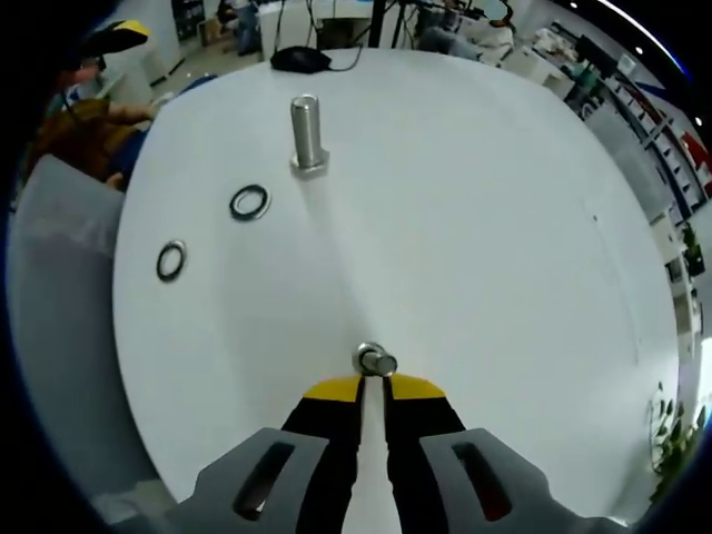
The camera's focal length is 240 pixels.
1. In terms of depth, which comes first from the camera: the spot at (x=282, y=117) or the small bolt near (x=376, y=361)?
small bolt near (x=376, y=361)
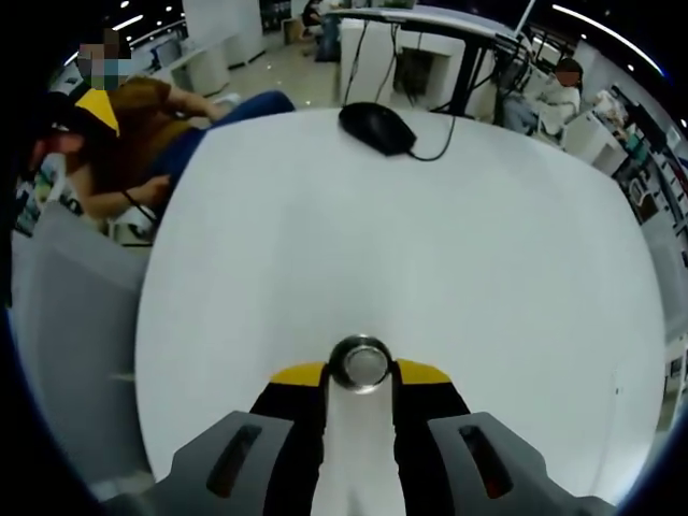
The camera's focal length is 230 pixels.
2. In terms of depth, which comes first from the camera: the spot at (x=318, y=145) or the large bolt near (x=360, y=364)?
large bolt near (x=360, y=364)
